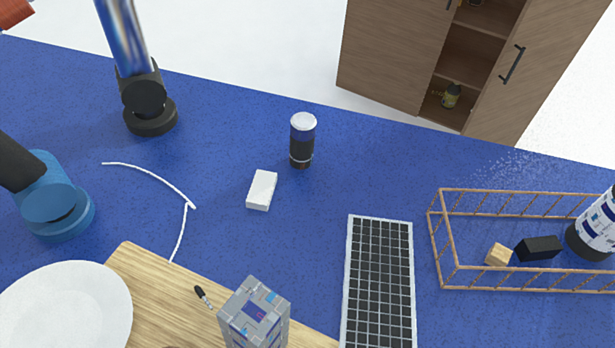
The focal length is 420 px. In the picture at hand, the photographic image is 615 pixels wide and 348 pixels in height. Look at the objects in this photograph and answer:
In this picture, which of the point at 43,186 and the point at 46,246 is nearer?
the point at 43,186

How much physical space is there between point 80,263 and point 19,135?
1.311 ft

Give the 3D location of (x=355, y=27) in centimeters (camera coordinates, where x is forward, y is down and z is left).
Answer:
(186.3, -65.3, -21.6)

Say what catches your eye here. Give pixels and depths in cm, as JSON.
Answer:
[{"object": "plug", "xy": [202, 296], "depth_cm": 73.3}, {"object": "can", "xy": [302, 140], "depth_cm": 85.2}, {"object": "block", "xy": [538, 248], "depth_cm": 79.6}]

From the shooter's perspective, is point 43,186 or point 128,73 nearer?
point 43,186

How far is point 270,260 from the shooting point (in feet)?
2.60

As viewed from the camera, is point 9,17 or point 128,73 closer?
point 9,17

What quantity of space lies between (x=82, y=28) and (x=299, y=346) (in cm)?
234.1

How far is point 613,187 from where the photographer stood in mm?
746

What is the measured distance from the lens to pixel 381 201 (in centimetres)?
89.2

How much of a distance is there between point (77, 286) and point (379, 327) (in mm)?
533

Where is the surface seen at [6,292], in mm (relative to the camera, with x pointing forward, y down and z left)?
(712, 202, 514)

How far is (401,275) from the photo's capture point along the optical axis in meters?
0.78

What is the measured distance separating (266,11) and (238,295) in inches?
91.30

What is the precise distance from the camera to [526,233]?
865mm

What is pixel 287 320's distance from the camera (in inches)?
23.43

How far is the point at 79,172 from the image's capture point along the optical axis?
2.930 feet

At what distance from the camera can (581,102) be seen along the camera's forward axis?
7.199 ft
